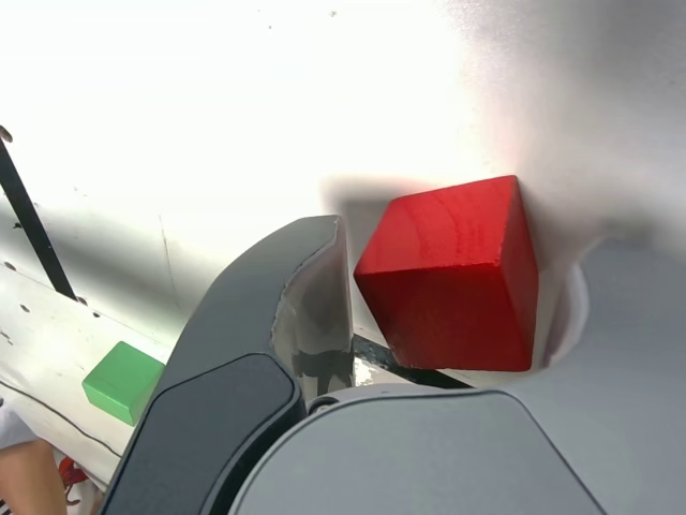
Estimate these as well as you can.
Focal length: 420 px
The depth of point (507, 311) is 100mm.
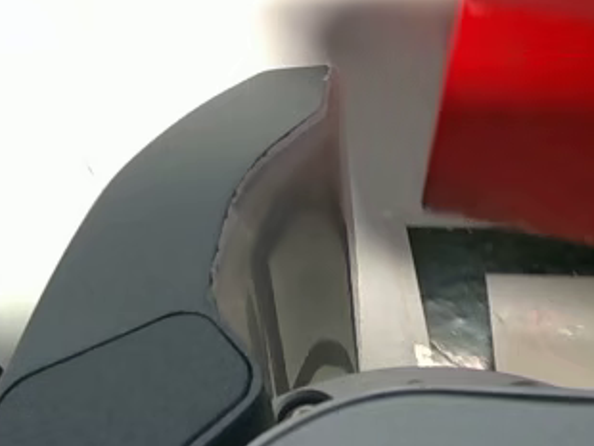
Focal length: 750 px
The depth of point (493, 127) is 104mm.
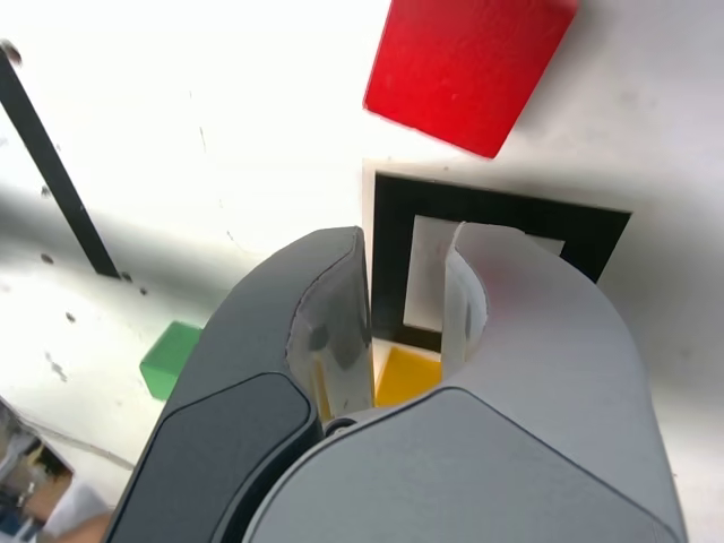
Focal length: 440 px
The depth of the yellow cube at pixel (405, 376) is 242mm.
